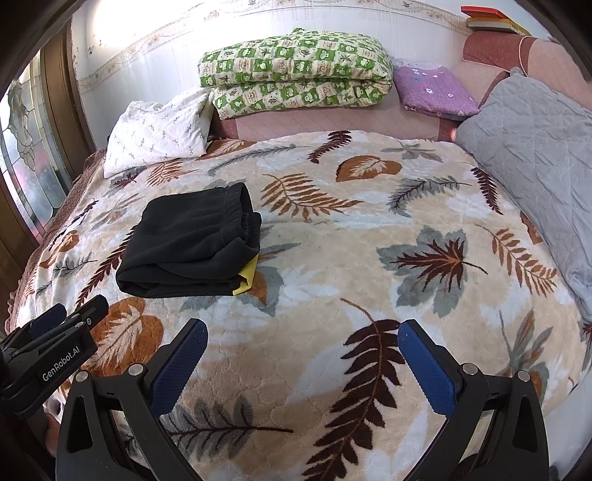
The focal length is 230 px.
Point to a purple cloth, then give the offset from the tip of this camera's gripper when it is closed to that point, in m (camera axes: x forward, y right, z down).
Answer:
(433, 90), offset (0.340, 0.394, -0.531)

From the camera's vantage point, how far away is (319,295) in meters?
0.234

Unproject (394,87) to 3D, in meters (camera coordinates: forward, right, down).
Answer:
(0.508, 0.278, -0.503)

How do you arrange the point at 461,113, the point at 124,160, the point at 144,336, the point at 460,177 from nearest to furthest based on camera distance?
the point at 144,336 → the point at 460,177 → the point at 461,113 → the point at 124,160

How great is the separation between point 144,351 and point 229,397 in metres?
0.107

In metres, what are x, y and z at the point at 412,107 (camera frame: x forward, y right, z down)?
(0.494, 0.315, -0.421)

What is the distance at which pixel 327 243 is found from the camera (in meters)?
0.288

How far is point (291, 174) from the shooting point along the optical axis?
1.398ft

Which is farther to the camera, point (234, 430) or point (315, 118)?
point (315, 118)

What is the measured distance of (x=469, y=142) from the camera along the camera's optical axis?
459 mm

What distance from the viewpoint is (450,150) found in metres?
0.509

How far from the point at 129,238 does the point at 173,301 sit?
7.54 inches

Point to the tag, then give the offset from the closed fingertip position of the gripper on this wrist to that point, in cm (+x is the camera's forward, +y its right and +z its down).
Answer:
(246, 278), offset (10.0, -5.8, -1.3)

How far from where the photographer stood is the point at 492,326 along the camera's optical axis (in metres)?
0.176

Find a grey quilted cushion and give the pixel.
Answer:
(532, 155)

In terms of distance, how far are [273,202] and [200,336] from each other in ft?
0.954

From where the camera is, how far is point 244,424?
5.74 inches

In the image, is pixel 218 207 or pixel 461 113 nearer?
pixel 218 207

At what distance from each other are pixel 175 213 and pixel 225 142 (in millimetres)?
425

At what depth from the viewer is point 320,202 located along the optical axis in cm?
35.4
